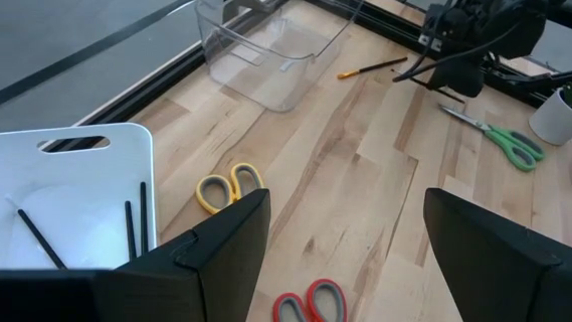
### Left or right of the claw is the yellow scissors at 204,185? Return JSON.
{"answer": "left"}

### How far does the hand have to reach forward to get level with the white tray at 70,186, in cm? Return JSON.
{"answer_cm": 20.7}

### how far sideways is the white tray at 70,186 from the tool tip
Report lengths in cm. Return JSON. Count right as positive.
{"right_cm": -27.5}

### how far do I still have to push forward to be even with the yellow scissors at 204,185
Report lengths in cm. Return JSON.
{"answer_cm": 23.9}

